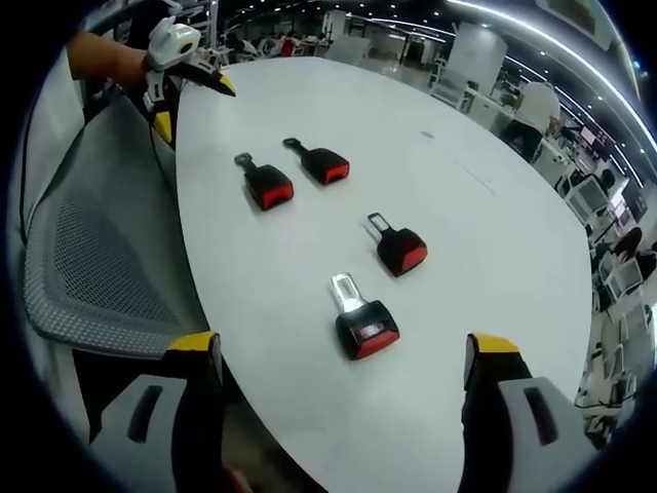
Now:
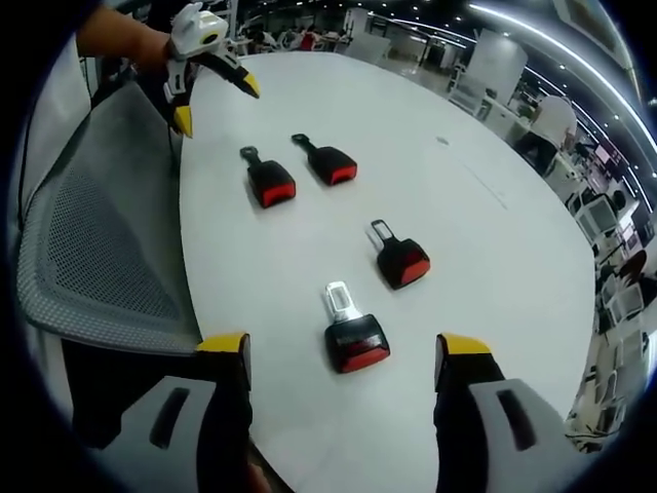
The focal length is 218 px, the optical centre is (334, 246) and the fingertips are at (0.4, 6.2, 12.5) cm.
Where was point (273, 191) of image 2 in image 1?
[271, 193]
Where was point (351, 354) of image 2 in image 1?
[363, 340]
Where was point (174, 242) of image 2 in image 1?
[170, 252]
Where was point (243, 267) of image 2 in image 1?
[249, 266]
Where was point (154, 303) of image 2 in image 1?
[155, 308]
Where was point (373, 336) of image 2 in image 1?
[382, 321]
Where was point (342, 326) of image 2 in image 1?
[351, 314]
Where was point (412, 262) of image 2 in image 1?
[410, 249]
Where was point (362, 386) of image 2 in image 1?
[375, 371]
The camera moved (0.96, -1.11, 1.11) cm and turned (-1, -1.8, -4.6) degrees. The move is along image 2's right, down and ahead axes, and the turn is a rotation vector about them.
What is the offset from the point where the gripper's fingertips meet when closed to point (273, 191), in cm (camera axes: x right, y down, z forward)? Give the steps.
Same point in image 1: (271, 193)
Lens distortion: small
Corrected for the turn = (271, 193) rotated by (1, 1.8, 4.6) degrees = (283, 185)
Parallax in x = 283 - 273 = 10 px
Pixels from centre = 283 - 334 = -51 px
Depth = (focal length * move right - pixels from centre * move ahead) / parallax = (218 * 0.96 - (-51) * 1.11) / 10 = (209.28 - (-56.61)) / 10 = 265.89 / 10 = 26.6 cm
Right of the camera ~ -7.8 cm
Down from the camera ~ -7.1 cm
From the fingertips = (right, down, depth) - fingertips = (-7.8, -7.1, 26.6) - (0.4, 6.2, 12.5) = (-8.2, -13.3, 14.1) cm
Between the fingers? no
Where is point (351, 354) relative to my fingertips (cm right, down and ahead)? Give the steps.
Same point in image 1: (363, 340)
Lens distortion: too large to triangulate
Depth by eye ~ 17.1 cm
Right of the camera ~ 1.4 cm
Down from the camera ~ 9.3 cm
From the fingertips = (right, down, depth) - fingertips = (1.4, 9.3, 17.1) - (0.4, 6.2, 12.5) = (1.0, 3.1, 4.6) cm
Between the fingers? no
